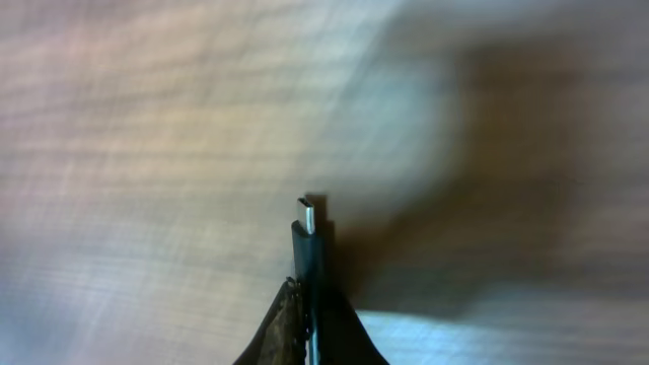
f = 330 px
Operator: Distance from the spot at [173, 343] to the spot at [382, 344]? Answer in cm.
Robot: 8.9 cm.
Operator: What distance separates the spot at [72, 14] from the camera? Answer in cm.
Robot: 9.8 cm.
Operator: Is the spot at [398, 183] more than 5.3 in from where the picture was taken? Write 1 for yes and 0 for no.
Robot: 0
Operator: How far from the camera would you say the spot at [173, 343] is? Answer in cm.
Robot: 13.5 cm.
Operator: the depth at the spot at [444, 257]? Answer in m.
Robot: 0.085 m.
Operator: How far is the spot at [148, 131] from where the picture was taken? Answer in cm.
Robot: 10.3 cm.
